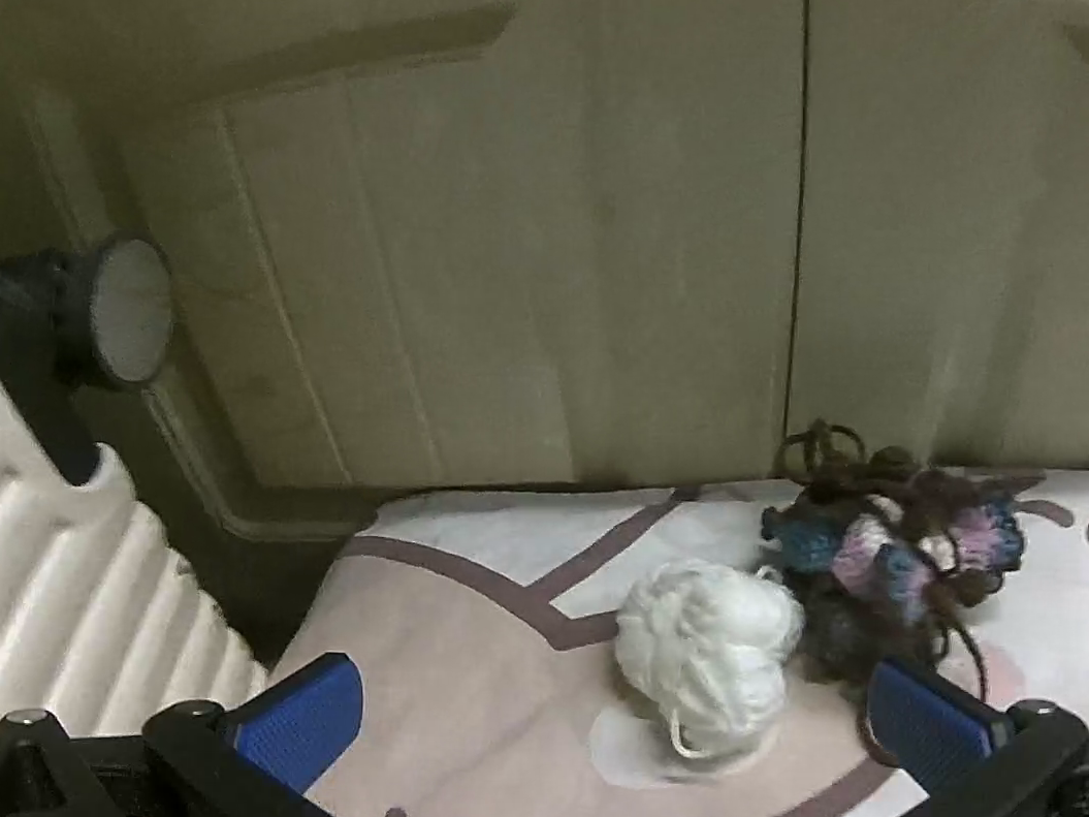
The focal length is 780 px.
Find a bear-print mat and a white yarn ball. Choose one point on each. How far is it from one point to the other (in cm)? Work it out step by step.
Bear-print mat: at (463, 761), depth ≈ 25.5 cm
White yarn ball: at (706, 658), depth ≈ 23.4 cm
Difference across the image ≈ 9.2 cm
Depth difference = 25.5 − 23.4 = 2.1 cm
Straight-line distance = √(difference across the image² + depth difference²) = √(9.2² + 2.1²) = 9.4 cm
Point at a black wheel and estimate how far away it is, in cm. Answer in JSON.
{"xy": [102, 317], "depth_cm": 19.1}
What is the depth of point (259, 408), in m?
0.322
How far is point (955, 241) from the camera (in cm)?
25.1
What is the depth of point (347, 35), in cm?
20.6
